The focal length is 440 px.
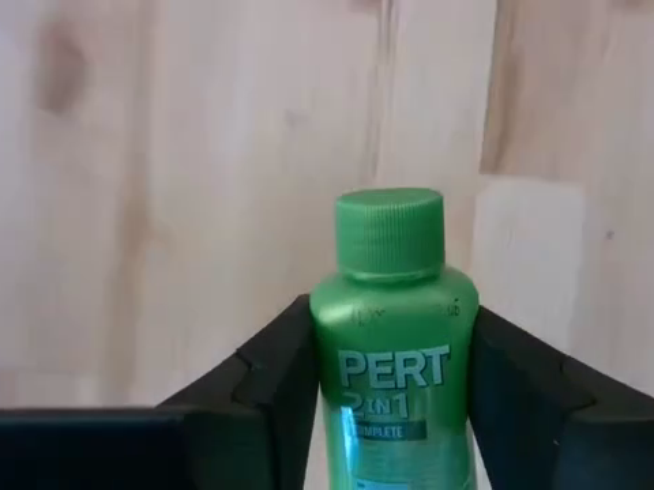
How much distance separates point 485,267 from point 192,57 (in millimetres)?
134

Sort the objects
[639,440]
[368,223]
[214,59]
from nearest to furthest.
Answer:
[639,440]
[368,223]
[214,59]

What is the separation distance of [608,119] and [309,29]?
121 millimetres

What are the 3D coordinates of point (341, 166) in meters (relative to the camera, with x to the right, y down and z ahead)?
(0.005, -0.029, 0.164)

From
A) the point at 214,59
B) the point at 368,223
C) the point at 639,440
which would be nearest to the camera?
the point at 639,440

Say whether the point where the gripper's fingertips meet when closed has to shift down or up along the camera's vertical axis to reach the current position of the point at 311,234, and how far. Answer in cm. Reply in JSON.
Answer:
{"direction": "up", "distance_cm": 2.4}

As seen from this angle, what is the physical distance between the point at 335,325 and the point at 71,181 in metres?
0.125

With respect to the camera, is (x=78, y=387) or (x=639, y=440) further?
(x=78, y=387)

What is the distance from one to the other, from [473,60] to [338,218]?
0.369 ft

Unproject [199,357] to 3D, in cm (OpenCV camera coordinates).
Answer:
(-4.7, 4.2, 16.5)

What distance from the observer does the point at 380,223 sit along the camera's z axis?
84 mm

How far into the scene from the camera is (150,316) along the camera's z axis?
164 millimetres

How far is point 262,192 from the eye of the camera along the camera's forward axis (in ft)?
0.537

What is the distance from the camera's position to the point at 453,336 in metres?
0.084

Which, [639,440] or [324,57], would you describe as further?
[324,57]

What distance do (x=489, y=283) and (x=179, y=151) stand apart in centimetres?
12.7

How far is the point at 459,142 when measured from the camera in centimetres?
16.6

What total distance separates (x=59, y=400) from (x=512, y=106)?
0.662 ft

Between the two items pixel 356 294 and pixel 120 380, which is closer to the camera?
pixel 356 294

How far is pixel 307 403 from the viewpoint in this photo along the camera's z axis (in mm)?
84

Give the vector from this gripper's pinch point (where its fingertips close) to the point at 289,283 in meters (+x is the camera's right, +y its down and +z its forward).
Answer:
(-0.028, -0.006, 0.056)

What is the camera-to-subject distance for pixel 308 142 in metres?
0.164

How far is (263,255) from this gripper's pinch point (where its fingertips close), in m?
0.069

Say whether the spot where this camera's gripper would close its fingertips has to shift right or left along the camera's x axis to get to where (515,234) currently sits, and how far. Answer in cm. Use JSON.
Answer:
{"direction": "right", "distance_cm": 5.9}

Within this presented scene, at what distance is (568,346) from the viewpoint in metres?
0.171

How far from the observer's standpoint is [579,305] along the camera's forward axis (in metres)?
0.171

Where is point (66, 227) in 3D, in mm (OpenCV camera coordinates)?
(-94, -6, 162)
